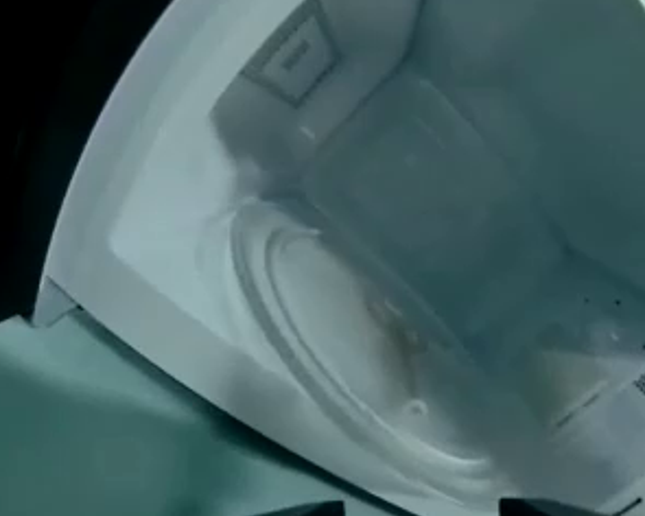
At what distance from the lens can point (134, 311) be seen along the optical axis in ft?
0.39

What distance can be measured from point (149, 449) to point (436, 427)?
134 mm

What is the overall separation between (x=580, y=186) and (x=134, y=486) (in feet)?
1.05

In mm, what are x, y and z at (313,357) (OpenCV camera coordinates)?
(-5, 42, 140)

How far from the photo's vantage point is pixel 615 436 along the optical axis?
0.448 ft

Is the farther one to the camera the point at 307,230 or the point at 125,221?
the point at 307,230

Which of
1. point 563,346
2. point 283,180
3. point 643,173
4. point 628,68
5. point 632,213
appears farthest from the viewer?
point 283,180

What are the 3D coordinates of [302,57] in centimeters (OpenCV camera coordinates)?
(-1.7, -12.5, 20.8)

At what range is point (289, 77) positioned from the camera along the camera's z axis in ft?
0.71

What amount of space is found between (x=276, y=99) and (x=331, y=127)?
102 mm

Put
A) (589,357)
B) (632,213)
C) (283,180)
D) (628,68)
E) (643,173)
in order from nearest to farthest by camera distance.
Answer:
(628,68), (643,173), (632,213), (589,357), (283,180)

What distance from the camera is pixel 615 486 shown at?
0.371 feet

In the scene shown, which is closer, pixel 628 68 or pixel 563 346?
pixel 628 68

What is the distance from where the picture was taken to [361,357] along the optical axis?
6.60 inches

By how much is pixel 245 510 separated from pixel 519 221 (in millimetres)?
360

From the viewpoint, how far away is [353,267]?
291 mm

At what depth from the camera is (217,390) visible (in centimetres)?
12.3

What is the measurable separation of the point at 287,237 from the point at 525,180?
0.25 metres

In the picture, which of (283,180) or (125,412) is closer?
(125,412)

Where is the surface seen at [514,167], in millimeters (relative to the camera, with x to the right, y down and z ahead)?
(188, -102, 303)

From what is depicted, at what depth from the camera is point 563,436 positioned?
171 millimetres

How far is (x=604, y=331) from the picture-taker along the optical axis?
0.669 ft
